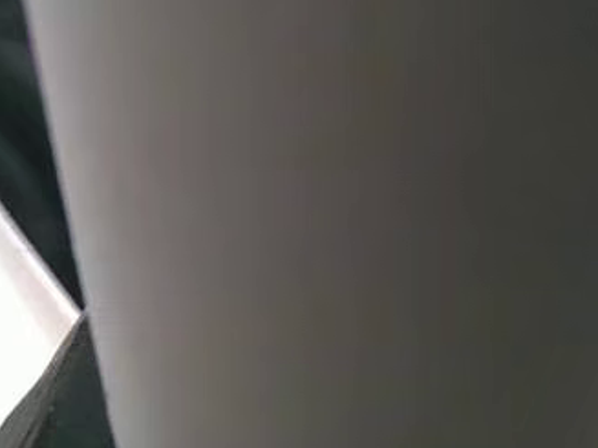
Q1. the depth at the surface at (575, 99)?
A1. 0.044 m

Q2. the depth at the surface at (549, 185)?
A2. 0.046 m

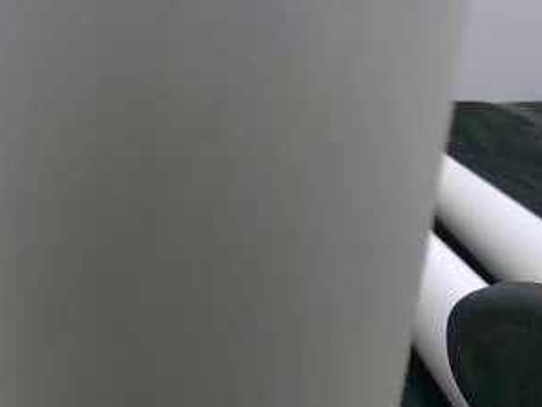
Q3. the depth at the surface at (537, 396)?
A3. 0.080 m

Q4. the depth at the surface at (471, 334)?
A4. 0.092 m

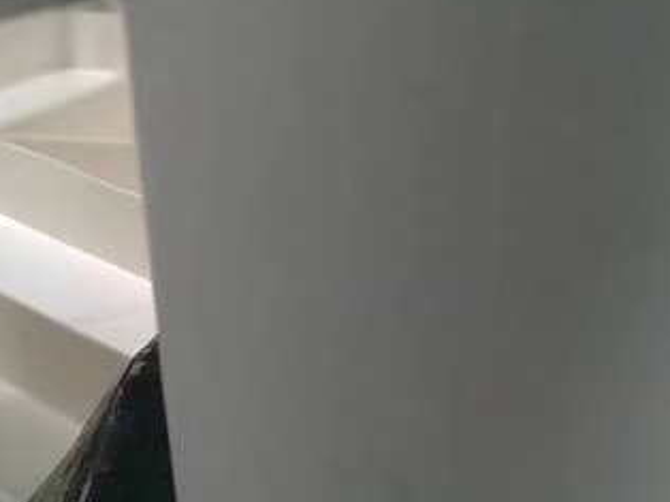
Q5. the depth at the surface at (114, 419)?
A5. 0.070 m

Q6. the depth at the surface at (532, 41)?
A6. 0.044 m

